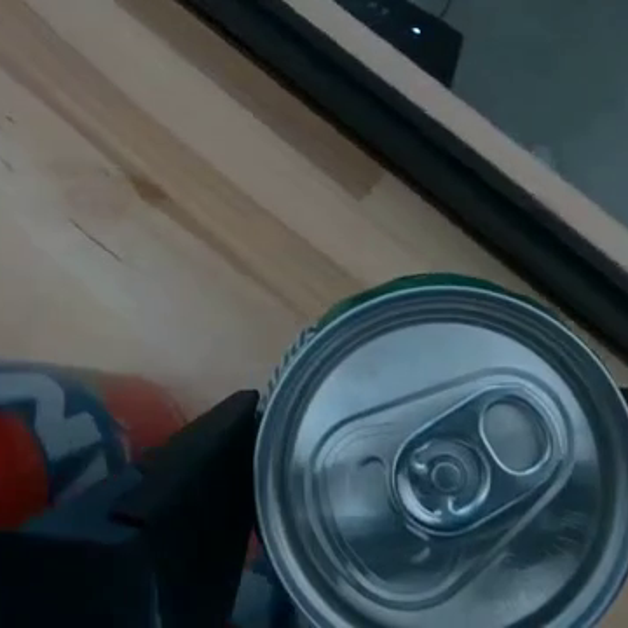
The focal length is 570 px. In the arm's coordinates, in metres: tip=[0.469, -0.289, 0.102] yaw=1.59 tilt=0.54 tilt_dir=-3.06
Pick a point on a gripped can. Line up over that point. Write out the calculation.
Gripped can: pixel (452, 464)
Where the gripper would land: (423, 411)
Offset right in the picture ~ 0.002 m
Offset up in the picture ~ -0.008 m
Picture right, in the arm's axes = (cos(yaw), sin(yaw)) = (cos(1.59), sin(1.59)) = (-0.019, 1.000)
Picture up, in the arm's axes = (-sin(yaw), cos(yaw)) = (-1.000, -0.019)
Move = offset right * picture right + offset up * picture up = 0.002 * (-0.019, 1.000) + (-0.008) * (-1.000, -0.019) = (0.008, 0.002) m
Target = tip + move = (0.469, -0.289) + (0.008, 0.002) = (0.477, -0.287) m
Distance to move = sqrt(0.008**2 + 0.002**2) = 0.008 m
Lined up before the move (within 0.02 m)? 0.008 < 0.02, so yes
